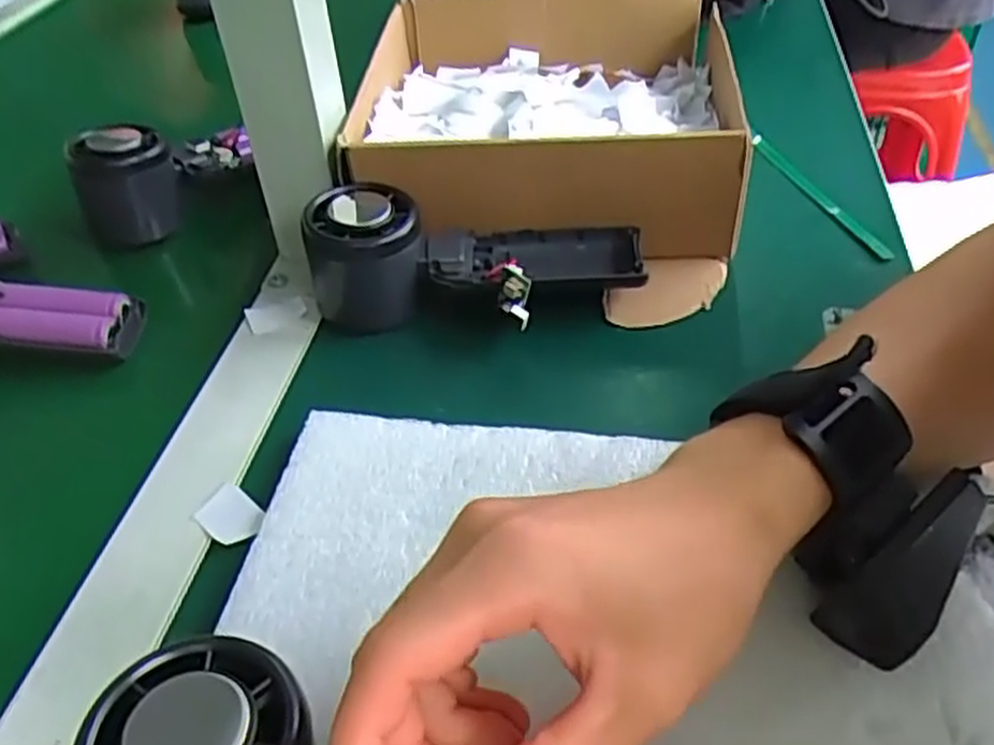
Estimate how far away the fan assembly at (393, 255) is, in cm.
40.3
